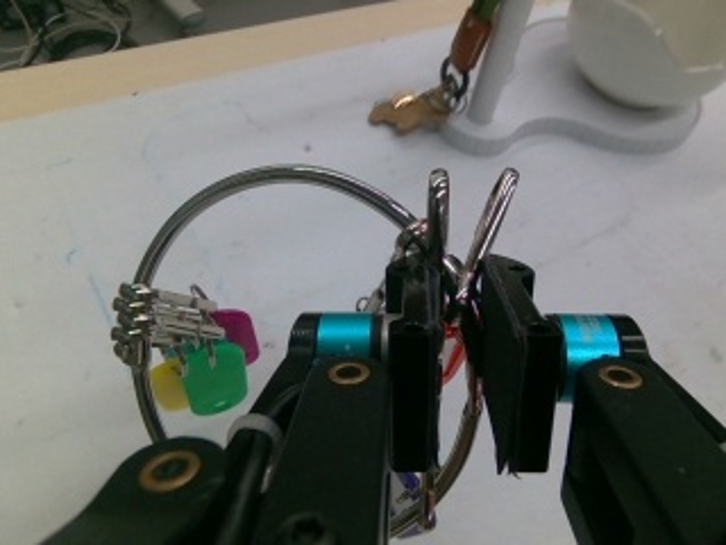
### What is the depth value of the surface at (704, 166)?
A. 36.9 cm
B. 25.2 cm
A.

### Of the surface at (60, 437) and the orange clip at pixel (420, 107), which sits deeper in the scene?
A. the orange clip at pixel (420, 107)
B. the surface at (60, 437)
A.

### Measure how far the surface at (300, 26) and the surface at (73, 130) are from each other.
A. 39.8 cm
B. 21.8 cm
B.

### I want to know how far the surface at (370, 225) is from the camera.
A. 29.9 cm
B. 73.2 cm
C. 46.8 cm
A.

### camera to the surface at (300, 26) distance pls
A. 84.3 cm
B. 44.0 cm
B.

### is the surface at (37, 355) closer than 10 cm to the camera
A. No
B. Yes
A.

